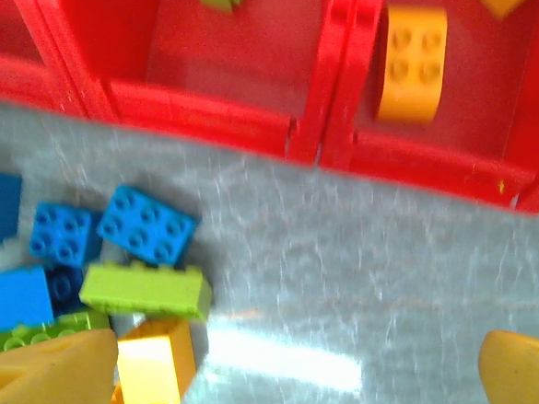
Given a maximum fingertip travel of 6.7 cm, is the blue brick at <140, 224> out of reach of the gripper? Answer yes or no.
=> yes
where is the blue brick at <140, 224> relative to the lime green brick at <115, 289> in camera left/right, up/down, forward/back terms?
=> right 0.9 cm, then up 3.5 cm, then forward 1.1 cm
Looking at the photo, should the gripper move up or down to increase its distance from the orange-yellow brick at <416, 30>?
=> down
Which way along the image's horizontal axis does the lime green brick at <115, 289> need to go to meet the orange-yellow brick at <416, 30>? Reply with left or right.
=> right
